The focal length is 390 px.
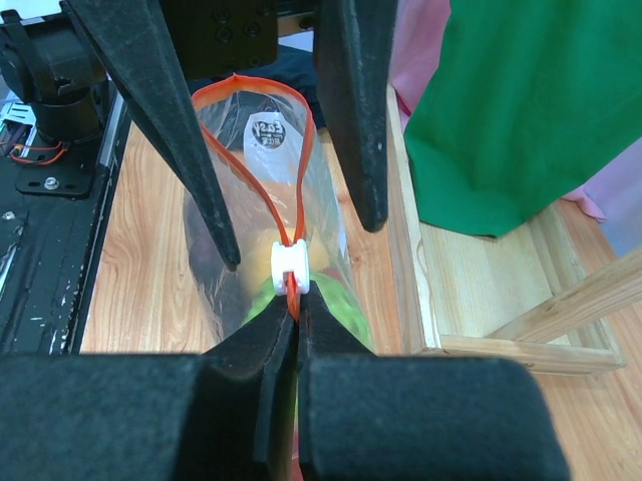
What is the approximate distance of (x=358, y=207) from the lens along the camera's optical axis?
0.432 ft

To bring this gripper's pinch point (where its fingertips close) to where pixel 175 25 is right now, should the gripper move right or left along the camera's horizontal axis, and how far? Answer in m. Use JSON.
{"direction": "left", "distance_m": 0.041}

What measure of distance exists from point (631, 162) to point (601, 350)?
342 millimetres

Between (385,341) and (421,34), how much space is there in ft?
1.33

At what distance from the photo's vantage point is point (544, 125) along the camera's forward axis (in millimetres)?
449

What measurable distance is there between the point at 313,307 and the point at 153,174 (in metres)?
0.42

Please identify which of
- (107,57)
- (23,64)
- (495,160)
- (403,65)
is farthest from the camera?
(403,65)

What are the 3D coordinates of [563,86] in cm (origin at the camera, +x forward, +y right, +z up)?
(40.4, 25.7, 15.9)

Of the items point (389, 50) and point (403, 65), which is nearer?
point (389, 50)

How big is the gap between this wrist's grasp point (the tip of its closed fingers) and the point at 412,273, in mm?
294

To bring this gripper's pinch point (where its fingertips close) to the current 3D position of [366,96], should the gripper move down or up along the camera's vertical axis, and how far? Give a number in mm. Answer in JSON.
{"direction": "up", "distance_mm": 59}

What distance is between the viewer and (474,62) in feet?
1.36

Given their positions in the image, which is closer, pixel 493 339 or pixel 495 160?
pixel 493 339

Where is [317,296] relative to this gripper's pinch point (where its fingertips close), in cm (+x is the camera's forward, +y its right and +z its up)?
(-2.5, 0.6, 0.1)

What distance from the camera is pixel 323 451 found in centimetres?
2.9

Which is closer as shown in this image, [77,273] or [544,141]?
[77,273]

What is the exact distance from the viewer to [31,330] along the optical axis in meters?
0.34

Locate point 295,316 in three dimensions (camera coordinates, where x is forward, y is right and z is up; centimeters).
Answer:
(10.7, -0.6, -2.1)

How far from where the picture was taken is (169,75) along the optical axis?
0.10 m

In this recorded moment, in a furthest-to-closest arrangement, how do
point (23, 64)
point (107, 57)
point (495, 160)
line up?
point (495, 160)
point (23, 64)
point (107, 57)

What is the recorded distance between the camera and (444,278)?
0.48 m

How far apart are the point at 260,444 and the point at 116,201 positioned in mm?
441

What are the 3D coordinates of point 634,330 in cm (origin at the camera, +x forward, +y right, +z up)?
(51.5, 42.2, -12.3)

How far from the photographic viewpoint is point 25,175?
418 millimetres

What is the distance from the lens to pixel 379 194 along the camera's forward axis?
4.75 inches

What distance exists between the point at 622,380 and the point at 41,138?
2.442 ft

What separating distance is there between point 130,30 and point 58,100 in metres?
0.39
